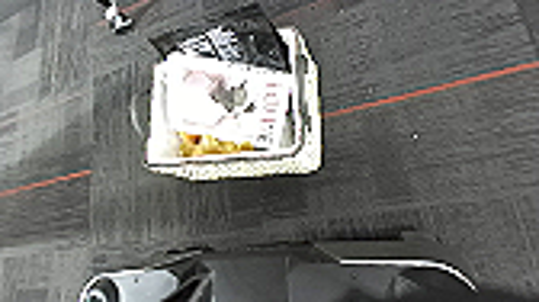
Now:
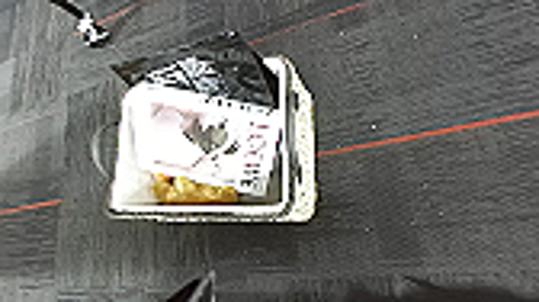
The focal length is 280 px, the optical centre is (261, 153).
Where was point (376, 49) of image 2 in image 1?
[372, 25]
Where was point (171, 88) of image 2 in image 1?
[198, 56]
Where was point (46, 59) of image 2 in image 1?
[72, 47]
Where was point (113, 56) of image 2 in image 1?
[137, 40]
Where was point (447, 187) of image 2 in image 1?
[433, 136]
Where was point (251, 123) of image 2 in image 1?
[267, 84]
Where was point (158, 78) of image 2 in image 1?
[187, 49]
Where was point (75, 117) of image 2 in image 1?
[101, 97]
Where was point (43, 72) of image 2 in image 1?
[69, 58]
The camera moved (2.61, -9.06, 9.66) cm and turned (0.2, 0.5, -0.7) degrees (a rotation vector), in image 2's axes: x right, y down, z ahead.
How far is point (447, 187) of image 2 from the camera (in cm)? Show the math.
Same point in image 1: (433, 136)
Lens distortion: small
Without the rotation = (433, 136) rotated by (-0.2, -0.5, 0.7) degrees = (430, 139)
Parallax in y = 139 − 187 = -48 px
Pixels from centre = 139 − 153 = -14 px
Depth = (focal length × move down − pixels from centre × move ahead) / parallax = (280 × (-9.06) − (-14) × 9.66) / (-48) = (-2536.8 − (-135.24)) / (-48) = -2401.56 / (-48) = 50.0 cm
